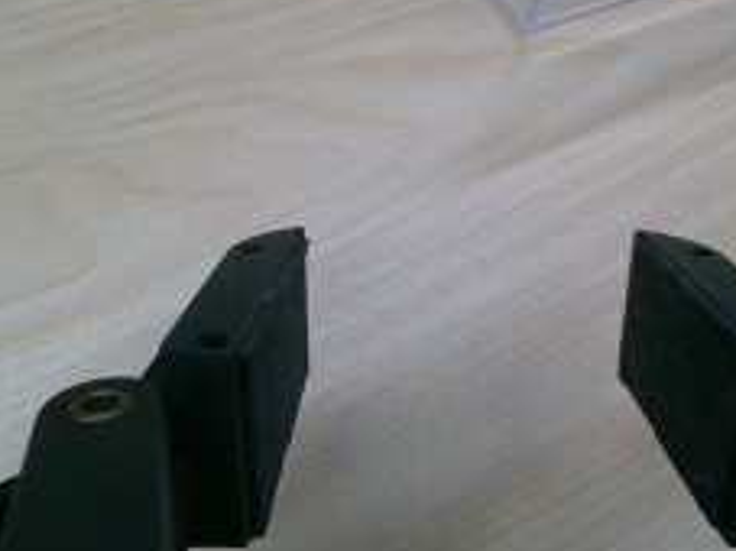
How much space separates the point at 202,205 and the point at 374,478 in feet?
0.21

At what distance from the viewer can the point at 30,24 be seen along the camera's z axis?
166 mm

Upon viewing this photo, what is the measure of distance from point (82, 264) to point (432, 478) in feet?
0.25

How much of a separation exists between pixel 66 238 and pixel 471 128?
8.6 centimetres

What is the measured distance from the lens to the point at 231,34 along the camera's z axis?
167 millimetres

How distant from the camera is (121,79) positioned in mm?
159

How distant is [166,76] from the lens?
160 millimetres

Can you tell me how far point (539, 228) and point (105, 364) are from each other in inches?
3.40

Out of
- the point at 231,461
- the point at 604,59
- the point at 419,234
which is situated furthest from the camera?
the point at 604,59

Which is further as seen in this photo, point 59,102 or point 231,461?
point 59,102

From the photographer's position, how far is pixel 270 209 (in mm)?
143

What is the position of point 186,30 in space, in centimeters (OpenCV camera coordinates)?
(-4.1, -5.6, 16.7)

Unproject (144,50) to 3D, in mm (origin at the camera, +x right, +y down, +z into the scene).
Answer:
(-50, -51, 163)

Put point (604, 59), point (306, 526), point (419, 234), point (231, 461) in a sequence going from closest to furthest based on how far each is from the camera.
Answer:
point (231, 461) → point (306, 526) → point (419, 234) → point (604, 59)

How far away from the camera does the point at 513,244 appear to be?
0.461 feet

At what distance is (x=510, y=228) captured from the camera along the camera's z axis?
0.468 feet

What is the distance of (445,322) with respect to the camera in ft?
0.43

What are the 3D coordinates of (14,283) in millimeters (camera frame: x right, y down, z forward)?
(-64, 2, 133)

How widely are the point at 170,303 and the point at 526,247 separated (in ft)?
0.23

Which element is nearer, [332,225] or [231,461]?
[231,461]

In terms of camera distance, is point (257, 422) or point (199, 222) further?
point (199, 222)

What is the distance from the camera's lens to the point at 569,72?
165mm

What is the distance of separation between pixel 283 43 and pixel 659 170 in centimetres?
9.0
